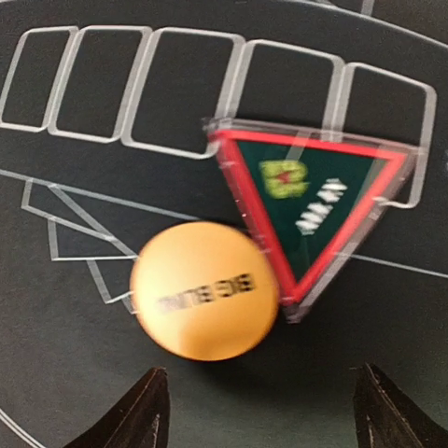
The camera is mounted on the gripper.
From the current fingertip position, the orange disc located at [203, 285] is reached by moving 2 cm left, 2 cm up and 2 cm forward.
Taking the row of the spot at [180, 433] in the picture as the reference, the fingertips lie above it.
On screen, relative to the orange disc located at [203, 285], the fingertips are lower.
